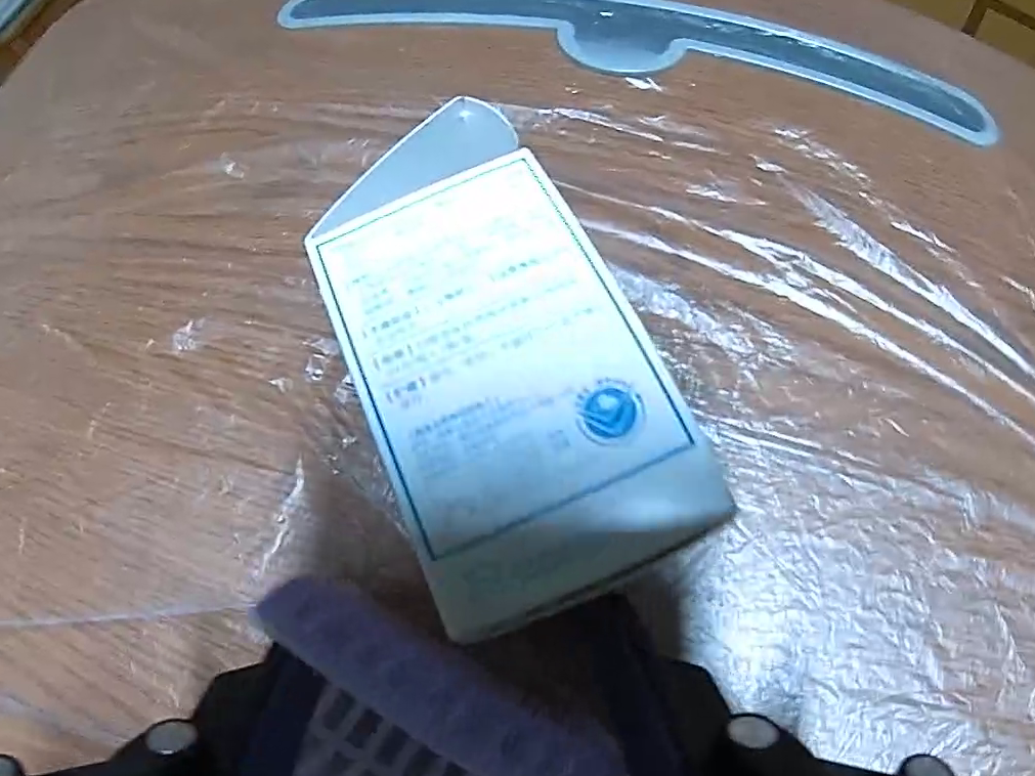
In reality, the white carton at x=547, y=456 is 5.0 cm wide.
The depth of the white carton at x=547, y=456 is 10.2 cm.
